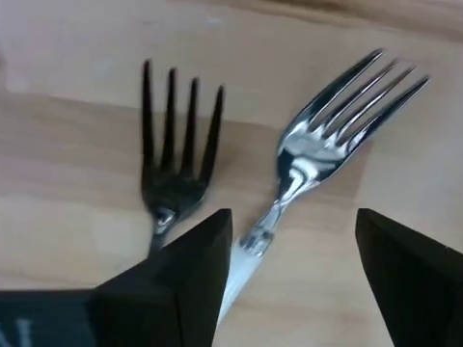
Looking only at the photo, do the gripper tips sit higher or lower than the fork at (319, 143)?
lower

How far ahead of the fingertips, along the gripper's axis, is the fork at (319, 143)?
0.6 centimeters

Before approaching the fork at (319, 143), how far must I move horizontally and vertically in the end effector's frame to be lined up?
right by 0.6 centimeters / up by 2.8 centimeters

